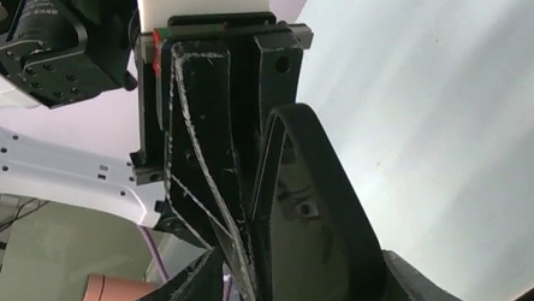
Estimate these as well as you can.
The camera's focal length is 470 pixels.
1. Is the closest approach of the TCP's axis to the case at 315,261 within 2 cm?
yep
